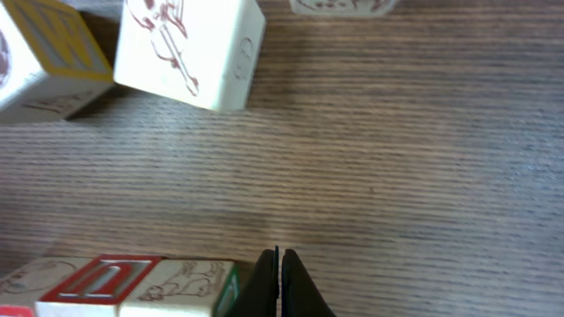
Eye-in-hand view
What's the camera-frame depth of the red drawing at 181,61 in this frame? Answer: approx. 2.7 inches
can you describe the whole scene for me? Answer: several light-coloured blocks with painted edges and red or purple drawings sit on a brown wood-grain surface. some are in the upper left, a row of them is in the lower left, and part of another shows at the top edge. the dark tips of a gripper poke in at the bottom, and the right side of the surface is mostly empty.
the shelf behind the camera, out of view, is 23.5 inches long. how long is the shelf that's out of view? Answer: 23.5 inches
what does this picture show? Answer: it shows some painted blocks with little drawings on a brown wood-grain surface, with the dark tips of a gripper at the bottom edge.
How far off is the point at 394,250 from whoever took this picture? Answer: approx. 4.0 inches
